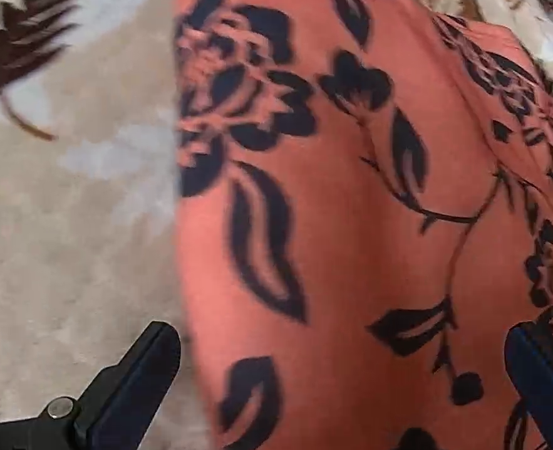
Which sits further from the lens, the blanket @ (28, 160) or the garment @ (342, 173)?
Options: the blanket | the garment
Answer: the blanket
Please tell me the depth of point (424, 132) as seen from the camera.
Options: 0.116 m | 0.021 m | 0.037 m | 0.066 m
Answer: 0.116 m
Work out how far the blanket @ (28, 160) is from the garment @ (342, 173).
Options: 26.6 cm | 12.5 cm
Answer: 12.5 cm
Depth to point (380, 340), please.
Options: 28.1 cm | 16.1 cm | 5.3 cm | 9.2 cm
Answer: 9.2 cm
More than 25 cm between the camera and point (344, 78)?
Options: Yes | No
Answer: No
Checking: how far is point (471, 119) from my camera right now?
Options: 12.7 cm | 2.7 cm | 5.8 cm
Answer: 12.7 cm
